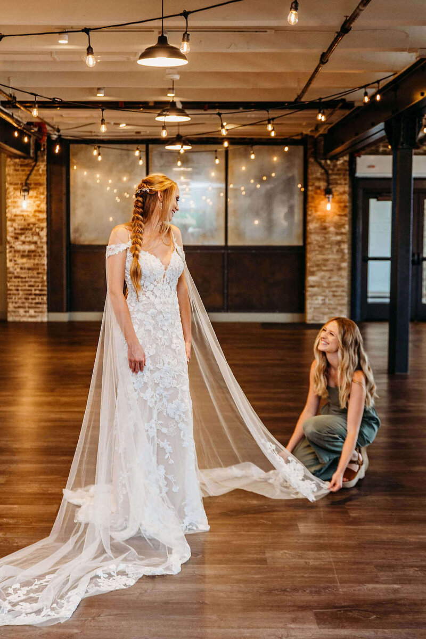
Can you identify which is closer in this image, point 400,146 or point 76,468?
point 76,468

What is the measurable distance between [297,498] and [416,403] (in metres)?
2.68

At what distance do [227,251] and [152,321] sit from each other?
952cm

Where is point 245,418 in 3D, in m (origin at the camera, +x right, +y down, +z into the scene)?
(0.17, 0.51, 3.57)

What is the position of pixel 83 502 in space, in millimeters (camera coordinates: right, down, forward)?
(-619, 873, 3309)

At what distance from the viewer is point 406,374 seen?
7.36 meters

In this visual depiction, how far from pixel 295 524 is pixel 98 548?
3.04 ft

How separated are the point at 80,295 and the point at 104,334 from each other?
9.61m

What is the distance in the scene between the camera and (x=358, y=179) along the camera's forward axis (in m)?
12.4

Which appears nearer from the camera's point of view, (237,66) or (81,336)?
(237,66)

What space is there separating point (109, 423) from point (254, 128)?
9.32m

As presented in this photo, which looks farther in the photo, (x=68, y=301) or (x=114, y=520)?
(x=68, y=301)

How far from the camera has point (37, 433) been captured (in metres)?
4.89

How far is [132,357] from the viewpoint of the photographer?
311 centimetres

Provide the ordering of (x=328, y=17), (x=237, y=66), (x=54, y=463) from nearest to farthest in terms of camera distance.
(x=54, y=463)
(x=328, y=17)
(x=237, y=66)

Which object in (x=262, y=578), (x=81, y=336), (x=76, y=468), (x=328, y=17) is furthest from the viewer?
(x=81, y=336)

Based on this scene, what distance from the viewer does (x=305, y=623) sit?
7.70 ft

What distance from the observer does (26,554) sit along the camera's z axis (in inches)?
111

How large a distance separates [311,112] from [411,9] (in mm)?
4471

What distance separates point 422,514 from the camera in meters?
3.39

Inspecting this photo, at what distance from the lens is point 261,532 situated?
314 centimetres

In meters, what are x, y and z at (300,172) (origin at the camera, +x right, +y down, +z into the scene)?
(1.56, -2.63, 12.45)

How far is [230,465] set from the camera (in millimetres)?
3764
